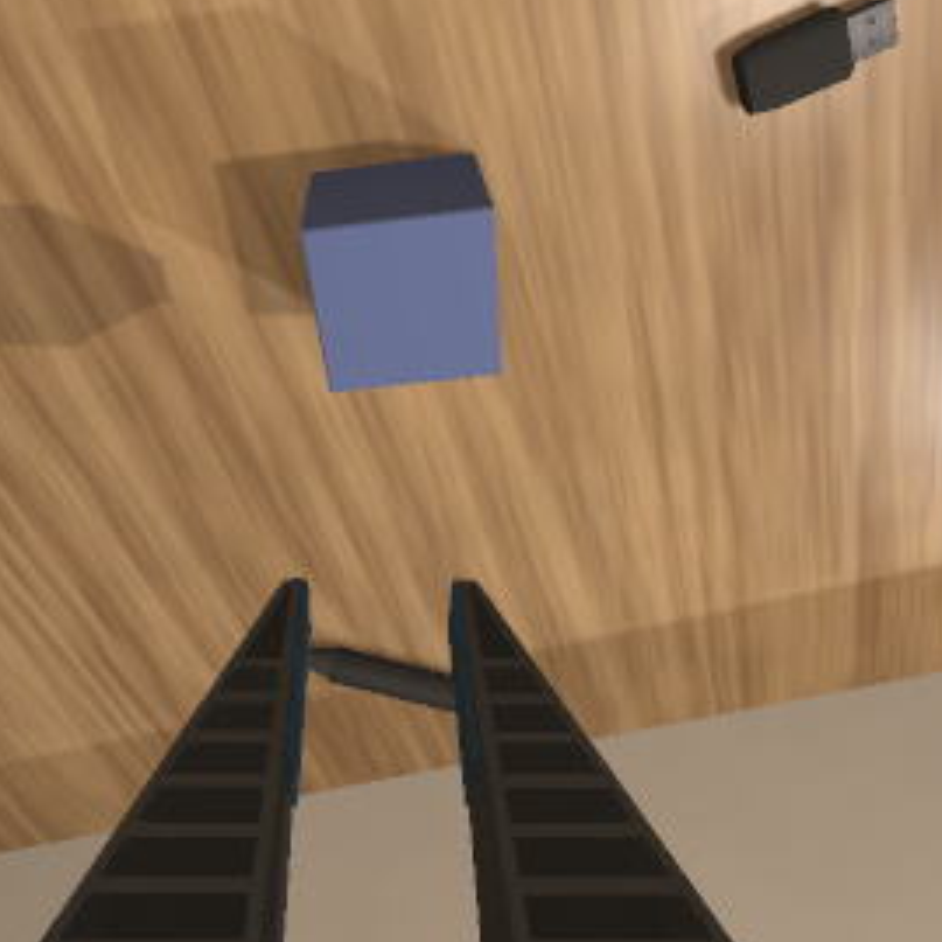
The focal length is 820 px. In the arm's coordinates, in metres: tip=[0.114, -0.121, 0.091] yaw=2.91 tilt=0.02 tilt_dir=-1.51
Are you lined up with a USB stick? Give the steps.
USB stick: at (810, 54)
Going straight down, the gripper lands at: (378, 359)
Offset right in the picture ≈ 0.106 m
Offset up in the picture ≈ 0.068 m
Picture right, in the arm's axes = (cos(yaw), sin(yaw)) = (cos(2.91), sin(2.91)) = (-0.973, 0.230)
Picture up, in the arm's axes = (-sin(yaw), cos(yaw)) = (-0.230, -0.973)
Move = offset right * picture right + offset up * picture up = 0.106 * (-0.973, 0.230) + 0.068 * (-0.230, -0.973) = (-0.119, -0.042) m
Target = tip + move = (0.114, -0.121) + (-0.119, -0.042) = (-0.005, -0.163) m
Distance to move = sqrt((-0.119)^2 + (-0.042)^2) = 0.126 m
Lined up (within 0.02 m)? 0.126 >= 0.02, so no
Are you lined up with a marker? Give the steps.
Marker: at (383, 677)
Going straight down, the gripper lands at: (378, 359)
Offset right in the picture ≈ 0.003 m
Offset up in the picture ≈ -0.165 m
Picture right, in the arm's axes = (cos(yaw), sin(yaw)) = (cos(2.91), sin(2.91)) = (-0.973, 0.230)
Picture up, in the arm's axes = (-sin(yaw), cos(yaw)) = (-0.230, -0.973)
Move = offset right * picture right + offset up * picture up = 0.003 * (-0.973, 0.230) + (-0.165) * (-0.230, -0.973) = (0.035, 0.161) m
Target = tip + move = (0.114, -0.121) + (0.035, 0.161) = (0.149, 0.040) m
Distance to move = sqrt(0.035^2 + 0.161^2) = 0.165 m
Lined up (within 0.02 m)? 0.165 >= 0.02, so no
